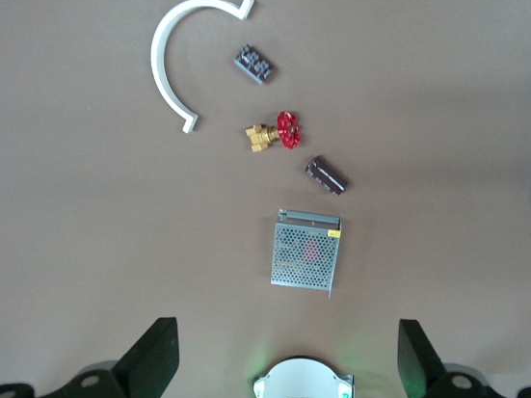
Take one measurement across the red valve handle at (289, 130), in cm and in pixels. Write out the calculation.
Actual size ≈ 4.9 cm
Opposite edges: (289, 112), (289, 147)
Apparent size = 147 - 112 = 35 px
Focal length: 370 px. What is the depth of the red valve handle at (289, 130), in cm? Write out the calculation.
Depth = focal length · actual size / apparent size = 370 · 4.9 / 35 = 51.8 cm
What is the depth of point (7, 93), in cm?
54.6
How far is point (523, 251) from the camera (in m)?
0.60
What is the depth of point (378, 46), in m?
0.50
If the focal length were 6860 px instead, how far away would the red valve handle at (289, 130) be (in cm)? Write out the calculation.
Depth = focal length · actual size / apparent size = 6860 · 4.9 / 35 = 960.4 cm
